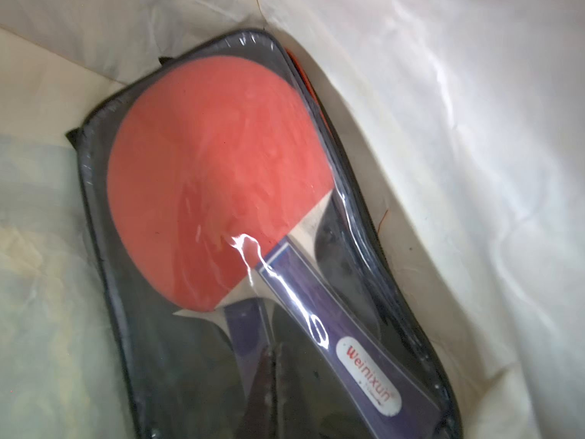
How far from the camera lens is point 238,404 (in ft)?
0.585

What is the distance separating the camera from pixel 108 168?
0.656ft

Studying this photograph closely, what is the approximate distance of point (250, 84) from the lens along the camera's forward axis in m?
0.183

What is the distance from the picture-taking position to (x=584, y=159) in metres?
0.158

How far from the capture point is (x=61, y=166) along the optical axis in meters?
0.201

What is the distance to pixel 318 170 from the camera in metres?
0.172

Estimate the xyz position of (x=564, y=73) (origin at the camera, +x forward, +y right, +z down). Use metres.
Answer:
(0.172, 0.175, -0.088)

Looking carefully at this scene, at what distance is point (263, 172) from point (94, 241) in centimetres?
14.6

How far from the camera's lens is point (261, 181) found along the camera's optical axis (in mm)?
175

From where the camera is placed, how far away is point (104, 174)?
200mm

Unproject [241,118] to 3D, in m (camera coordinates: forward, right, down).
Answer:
(0.181, -0.037, -0.067)

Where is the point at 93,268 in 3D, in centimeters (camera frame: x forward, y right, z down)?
(19.8, -15.8, 3.6)

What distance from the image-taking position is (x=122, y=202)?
0.196 metres

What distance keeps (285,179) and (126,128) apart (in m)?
0.139
